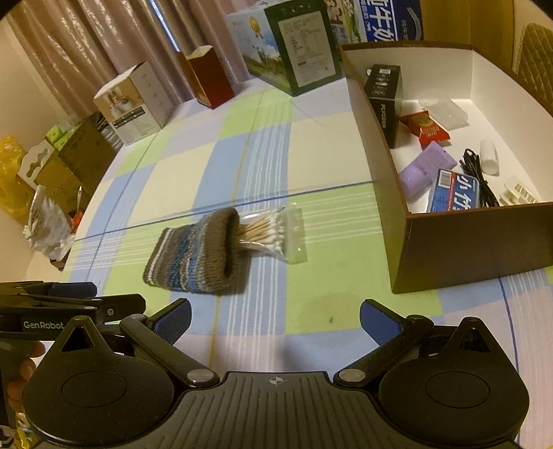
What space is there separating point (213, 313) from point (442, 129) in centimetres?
37.2

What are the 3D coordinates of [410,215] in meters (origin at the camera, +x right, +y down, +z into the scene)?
(0.072, -0.013, 0.126)

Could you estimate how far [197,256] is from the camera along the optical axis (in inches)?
10.59

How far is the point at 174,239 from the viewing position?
12.69 inches

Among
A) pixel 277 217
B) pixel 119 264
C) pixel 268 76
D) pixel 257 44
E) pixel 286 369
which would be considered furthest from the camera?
pixel 268 76

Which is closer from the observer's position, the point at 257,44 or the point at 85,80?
the point at 257,44

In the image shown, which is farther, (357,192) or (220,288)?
(357,192)

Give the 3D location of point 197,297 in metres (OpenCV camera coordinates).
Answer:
(-0.088, 0.066, 0.278)

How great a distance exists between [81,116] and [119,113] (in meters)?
1.42

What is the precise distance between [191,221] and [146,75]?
0.48 meters

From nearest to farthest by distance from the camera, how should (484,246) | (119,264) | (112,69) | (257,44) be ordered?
(484,246)
(119,264)
(257,44)
(112,69)

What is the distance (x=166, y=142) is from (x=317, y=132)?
35.5 cm

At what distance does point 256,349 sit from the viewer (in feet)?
0.75

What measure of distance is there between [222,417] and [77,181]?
1.30m

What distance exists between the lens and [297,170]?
0.34 m

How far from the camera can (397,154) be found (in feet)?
0.99

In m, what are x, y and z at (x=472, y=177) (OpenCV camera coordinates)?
(0.215, -0.068, 0.217)

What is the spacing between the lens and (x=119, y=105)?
49.9 centimetres

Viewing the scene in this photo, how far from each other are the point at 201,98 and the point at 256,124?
218 millimetres

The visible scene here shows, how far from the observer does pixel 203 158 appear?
436mm

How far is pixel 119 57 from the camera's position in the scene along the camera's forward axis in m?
1.02

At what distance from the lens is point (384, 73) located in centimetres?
28.7

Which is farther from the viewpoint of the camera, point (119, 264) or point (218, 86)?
point (218, 86)
